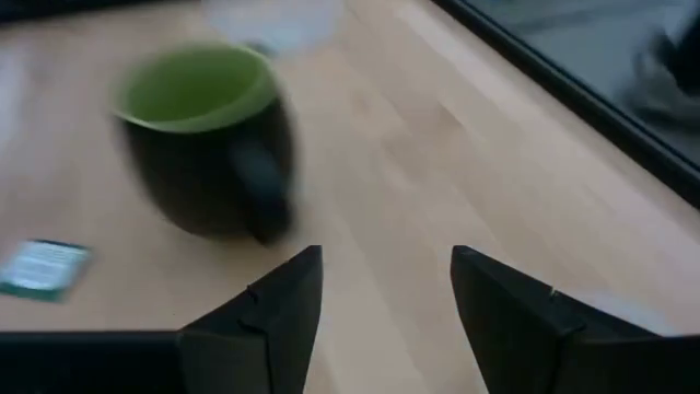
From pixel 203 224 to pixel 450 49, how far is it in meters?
0.347

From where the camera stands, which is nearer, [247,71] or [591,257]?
[247,71]

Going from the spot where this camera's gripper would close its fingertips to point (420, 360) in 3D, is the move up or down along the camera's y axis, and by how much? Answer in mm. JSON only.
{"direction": "down", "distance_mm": 74}

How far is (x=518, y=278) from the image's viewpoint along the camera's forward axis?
0.080 m

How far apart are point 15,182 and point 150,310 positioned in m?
0.178

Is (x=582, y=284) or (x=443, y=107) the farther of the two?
(x=443, y=107)

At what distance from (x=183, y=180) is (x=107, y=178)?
0.492 feet

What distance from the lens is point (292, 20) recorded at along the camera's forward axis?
0.461 m

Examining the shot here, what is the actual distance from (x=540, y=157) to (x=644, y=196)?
0.268 ft

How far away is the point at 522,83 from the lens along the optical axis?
37.4 cm

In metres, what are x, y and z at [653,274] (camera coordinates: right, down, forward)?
(0.204, 0.051, 0.236)

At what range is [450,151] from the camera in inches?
12.19

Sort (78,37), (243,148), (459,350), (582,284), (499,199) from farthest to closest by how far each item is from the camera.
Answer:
(78,37) > (499,199) > (582,284) > (459,350) > (243,148)

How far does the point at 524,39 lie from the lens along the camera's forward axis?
0.403 m

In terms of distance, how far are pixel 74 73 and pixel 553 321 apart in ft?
1.605

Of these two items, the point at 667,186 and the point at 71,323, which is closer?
the point at 71,323

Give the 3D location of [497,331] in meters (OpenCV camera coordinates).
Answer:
(0.032, 0.030, 0.078)

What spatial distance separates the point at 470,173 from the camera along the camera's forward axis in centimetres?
29.3

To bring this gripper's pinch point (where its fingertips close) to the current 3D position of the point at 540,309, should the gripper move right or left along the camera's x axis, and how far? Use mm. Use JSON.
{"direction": "right", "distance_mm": 25}

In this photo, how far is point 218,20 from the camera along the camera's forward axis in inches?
18.08

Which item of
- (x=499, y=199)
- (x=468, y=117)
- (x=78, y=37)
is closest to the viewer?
(x=499, y=199)

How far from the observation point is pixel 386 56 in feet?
1.335

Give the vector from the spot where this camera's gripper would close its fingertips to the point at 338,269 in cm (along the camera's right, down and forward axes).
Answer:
(-2.0, 2.9, 12.8)

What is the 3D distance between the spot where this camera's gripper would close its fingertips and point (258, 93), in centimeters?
12.1

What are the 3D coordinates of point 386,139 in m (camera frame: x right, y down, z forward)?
(0.031, -0.053, 0.318)

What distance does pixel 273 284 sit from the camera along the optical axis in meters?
0.077
